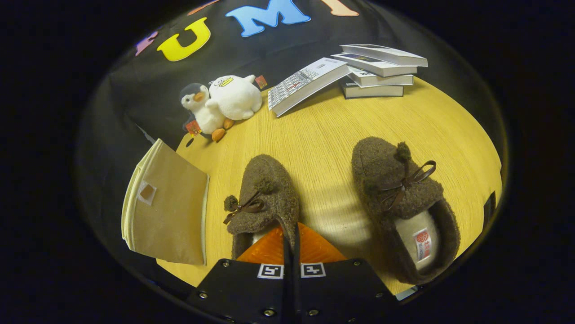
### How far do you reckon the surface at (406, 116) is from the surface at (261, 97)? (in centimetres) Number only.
42.4

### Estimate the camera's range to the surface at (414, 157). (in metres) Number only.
0.181

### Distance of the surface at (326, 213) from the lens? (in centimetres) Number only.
19.9

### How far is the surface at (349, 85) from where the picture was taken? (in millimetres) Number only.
276

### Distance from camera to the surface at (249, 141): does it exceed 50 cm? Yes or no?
No.

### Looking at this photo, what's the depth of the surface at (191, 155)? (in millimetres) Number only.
474

